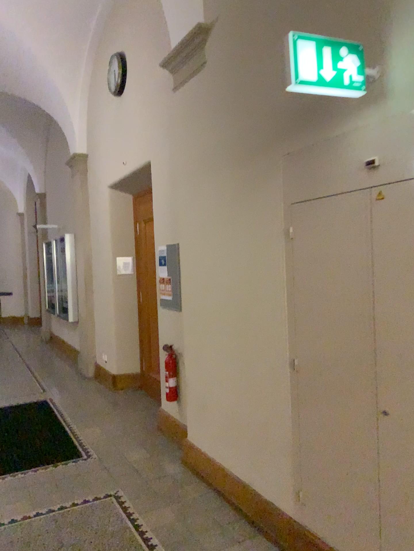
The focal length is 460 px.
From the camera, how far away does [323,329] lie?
2.26 meters

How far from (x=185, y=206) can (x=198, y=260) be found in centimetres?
48

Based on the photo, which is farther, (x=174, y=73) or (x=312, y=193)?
(x=174, y=73)

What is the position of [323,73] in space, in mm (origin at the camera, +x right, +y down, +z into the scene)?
(445, -746, 1736)

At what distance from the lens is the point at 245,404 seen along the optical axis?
9.62 ft

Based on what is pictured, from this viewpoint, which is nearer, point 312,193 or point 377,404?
point 377,404

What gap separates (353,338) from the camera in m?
2.08

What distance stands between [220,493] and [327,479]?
114 cm

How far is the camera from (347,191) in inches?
81.6

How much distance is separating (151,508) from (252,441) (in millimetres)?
833

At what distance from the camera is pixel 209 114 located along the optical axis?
319cm

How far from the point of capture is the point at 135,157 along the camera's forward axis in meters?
4.95

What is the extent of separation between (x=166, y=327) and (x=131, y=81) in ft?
8.70

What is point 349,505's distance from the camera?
7.05 feet

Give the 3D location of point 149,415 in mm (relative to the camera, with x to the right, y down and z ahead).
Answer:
(-596, 1521, 4762)

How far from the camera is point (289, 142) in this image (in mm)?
2432

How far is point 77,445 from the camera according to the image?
4031 millimetres

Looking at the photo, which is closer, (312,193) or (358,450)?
(358,450)

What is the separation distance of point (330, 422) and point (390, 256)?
890 millimetres

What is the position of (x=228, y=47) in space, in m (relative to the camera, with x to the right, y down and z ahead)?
(0.14, -1.41, 2.91)

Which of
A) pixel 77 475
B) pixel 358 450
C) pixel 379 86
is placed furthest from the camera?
pixel 77 475

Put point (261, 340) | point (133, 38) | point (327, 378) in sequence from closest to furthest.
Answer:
1. point (327, 378)
2. point (261, 340)
3. point (133, 38)

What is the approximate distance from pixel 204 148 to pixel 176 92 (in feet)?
2.22
